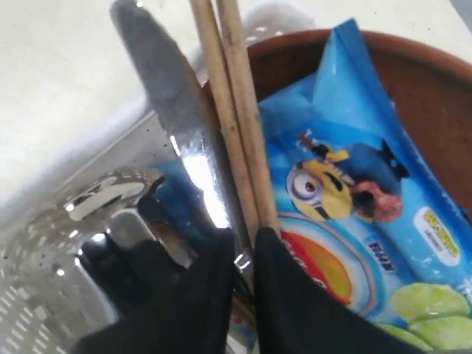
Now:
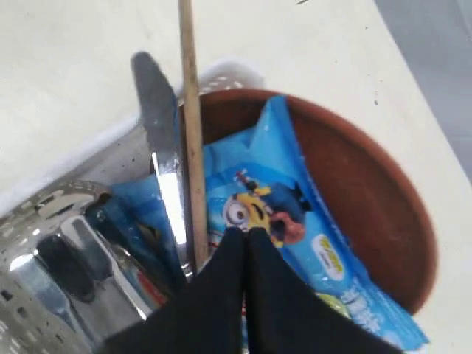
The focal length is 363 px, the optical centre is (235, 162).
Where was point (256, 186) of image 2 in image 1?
[327, 150]
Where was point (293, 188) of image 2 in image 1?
[380, 149]
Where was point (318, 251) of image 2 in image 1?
[422, 229]
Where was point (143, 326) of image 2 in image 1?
on the gripper
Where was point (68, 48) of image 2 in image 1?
[74, 28]
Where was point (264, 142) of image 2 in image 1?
[333, 90]
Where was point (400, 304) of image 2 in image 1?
out of view
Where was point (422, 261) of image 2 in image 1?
out of view
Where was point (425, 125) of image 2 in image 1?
out of view
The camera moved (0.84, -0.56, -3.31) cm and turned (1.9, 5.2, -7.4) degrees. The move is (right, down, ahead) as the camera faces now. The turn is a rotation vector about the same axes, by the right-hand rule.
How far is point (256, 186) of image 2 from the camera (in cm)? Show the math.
In image 1: (327, 150)
Lens distortion: small
With the camera's turn undone = (327, 150) rotated by (-1.9, -5.2, 7.4) degrees = (293, 172)
Disparity in x = 293 - 256 = 37 px
Pixels from centre = 293 - 235 = 58 px
Depth = (focal length * move right - pixels from centre * move ahead) / disparity = (363 * 0.84 - 58 * (-3.31)) / 37 = (304.92 - (-191.98)) / 37 = 496.9 / 37 = 13.4 cm
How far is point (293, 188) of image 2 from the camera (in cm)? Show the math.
In image 1: (380, 149)
Lens distortion: small
With the camera's turn undone = (380, 149) rotated by (-1.9, -5.2, 7.4) degrees = (343, 177)
Disparity in x = 343 - 293 = 50 px
Pixels from centre = 343 - 235 = 108 px
Depth = (focal length * move right - pixels from centre * move ahead) / disparity = (363 * 0.84 - 108 * (-3.31)) / 50 = (304.92 - (-357.48)) / 50 = 662.4 / 50 = 13.2 cm
